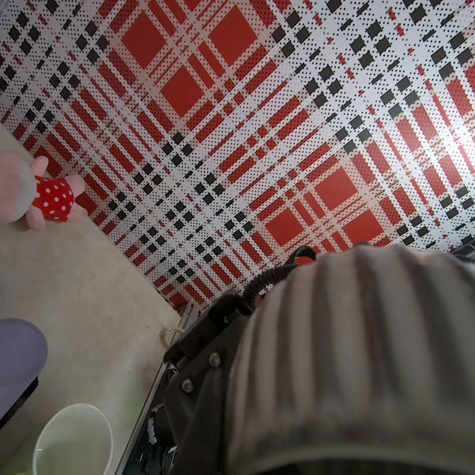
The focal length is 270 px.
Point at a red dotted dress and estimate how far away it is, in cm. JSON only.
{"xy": [55, 198], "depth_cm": 49.5}
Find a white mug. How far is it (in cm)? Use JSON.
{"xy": [71, 447], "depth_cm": 32.7}
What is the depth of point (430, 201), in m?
0.596
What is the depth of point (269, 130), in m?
0.573
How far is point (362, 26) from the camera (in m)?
0.491
